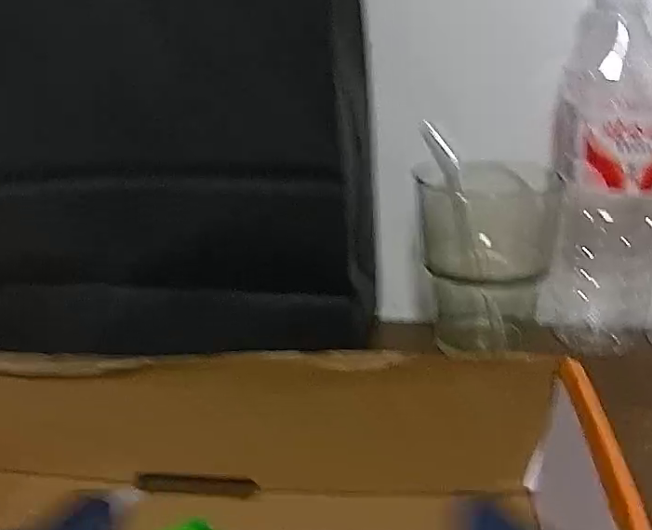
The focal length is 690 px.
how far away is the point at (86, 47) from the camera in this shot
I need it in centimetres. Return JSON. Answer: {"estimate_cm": 33.7}
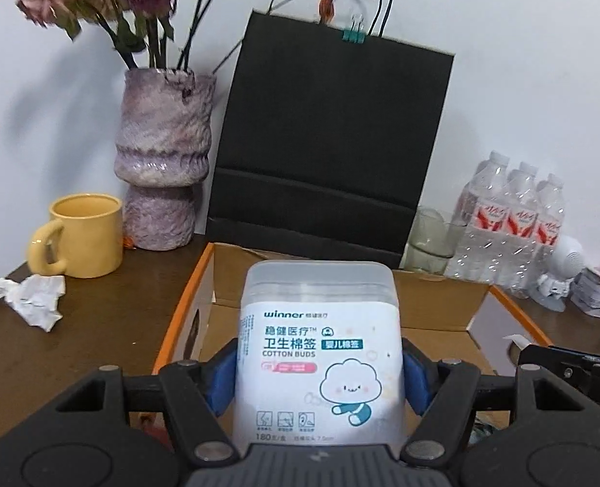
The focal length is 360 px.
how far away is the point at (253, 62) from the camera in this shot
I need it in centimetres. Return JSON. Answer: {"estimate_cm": 38.9}
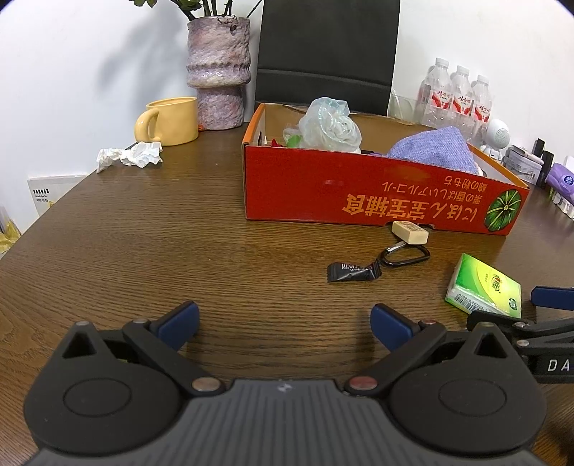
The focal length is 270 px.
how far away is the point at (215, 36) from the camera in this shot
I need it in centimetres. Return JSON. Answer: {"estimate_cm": 37.4}
